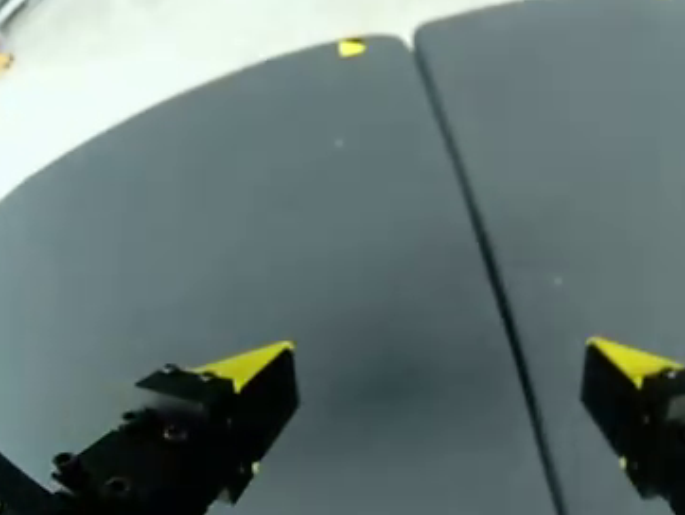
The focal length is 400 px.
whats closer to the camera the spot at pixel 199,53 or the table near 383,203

the table near 383,203

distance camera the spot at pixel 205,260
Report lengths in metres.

roughly 0.250 metres

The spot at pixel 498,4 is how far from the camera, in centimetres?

roughly 23.1 centimetres

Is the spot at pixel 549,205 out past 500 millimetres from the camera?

no

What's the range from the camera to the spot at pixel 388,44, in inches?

roughly 9.6 inches

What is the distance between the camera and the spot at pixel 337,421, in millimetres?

roughly 215 millimetres

